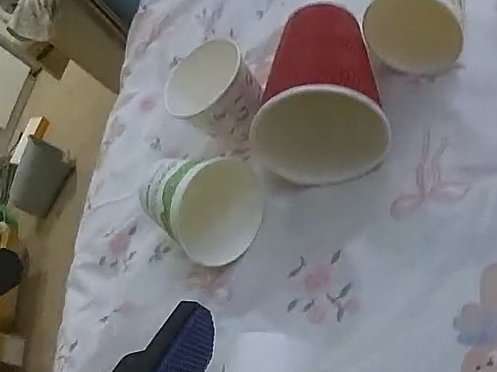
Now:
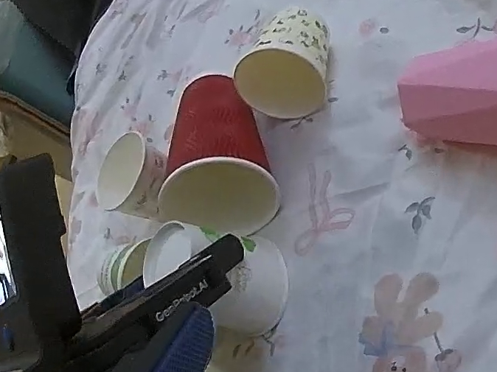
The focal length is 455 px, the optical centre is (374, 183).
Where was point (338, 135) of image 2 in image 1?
[463, 103]
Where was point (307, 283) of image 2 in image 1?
[399, 251]
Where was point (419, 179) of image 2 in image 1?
out of view
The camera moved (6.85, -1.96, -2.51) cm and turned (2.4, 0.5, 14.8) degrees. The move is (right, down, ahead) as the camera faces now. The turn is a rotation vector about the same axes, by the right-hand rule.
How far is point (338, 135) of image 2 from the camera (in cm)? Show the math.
Same point in image 1: (463, 103)
Lens distortion: small
Corrected for the turn = (463, 103) rotated by (-2.4, -0.5, -14.8) degrees = (438, 103)
Shift in x = 438 − 338 = 100 px
Pixels from centre = 438 − 374 = 64 px
Depth = (focal length × move right − pixels from centre × move ahead) / shift = (455 × 6.85 − 64 × (-2.51)) / 100 = (3116.75 − (-160.64)) / 100 = 3277.39 / 100 = 32.8 cm
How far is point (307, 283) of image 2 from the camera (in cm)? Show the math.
Same point in image 1: (399, 251)
Lens distortion: small
Corrected for the turn = (399, 251) rotated by (-2.4, -0.5, -14.8) degrees = (414, 262)
Shift in x = 414 − 307 = 107 px
Pixels from centre = 414 − 374 = 40 px
Depth = (focal length × move right − pixels from centre × move ahead) / shift = (455 × 6.85 − 40 × (-2.51)) / 107 = (3116.75 − (-100.4)) / 107 = 3217.15 / 107 = 30.1 cm
